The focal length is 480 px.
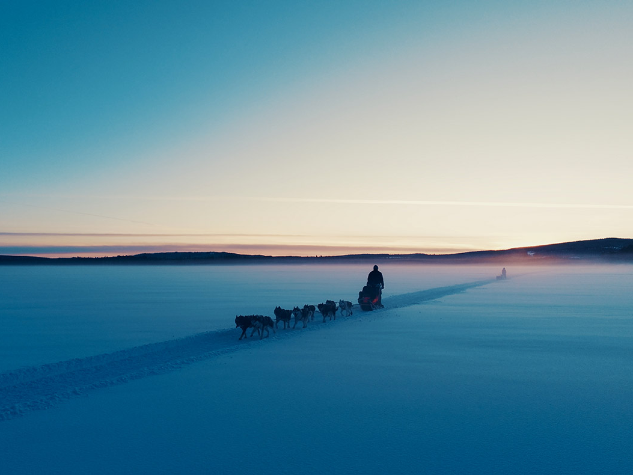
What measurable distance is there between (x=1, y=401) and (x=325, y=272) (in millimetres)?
45299

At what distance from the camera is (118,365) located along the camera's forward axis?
7245 mm

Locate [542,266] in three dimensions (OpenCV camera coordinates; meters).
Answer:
(36.97, 4.79, 80.20)

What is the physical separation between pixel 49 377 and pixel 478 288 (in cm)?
2278

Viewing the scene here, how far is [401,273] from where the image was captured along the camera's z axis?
4892 cm

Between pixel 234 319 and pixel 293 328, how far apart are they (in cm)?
187

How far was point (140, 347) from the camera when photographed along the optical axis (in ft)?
27.6

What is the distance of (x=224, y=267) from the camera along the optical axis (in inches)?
3088

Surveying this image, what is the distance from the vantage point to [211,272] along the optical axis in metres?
49.9

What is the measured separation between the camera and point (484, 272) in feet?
182

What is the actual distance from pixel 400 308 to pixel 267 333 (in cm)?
655

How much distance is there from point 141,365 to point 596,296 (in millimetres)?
19694

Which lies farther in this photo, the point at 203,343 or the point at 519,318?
the point at 519,318

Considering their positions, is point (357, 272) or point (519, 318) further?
point (357, 272)

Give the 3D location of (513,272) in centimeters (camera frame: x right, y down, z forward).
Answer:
(2170, 389, 5405)

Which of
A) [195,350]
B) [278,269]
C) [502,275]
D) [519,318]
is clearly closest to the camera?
[195,350]

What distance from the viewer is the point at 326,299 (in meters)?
18.9

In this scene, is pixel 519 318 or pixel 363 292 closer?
pixel 519 318

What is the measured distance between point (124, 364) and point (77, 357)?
1.00 meters

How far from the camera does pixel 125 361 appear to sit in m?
7.57

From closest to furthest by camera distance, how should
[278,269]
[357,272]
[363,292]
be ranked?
1. [363,292]
2. [357,272]
3. [278,269]

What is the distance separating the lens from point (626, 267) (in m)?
74.7

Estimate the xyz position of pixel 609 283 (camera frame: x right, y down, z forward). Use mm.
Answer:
(18158, 2859, 30499)
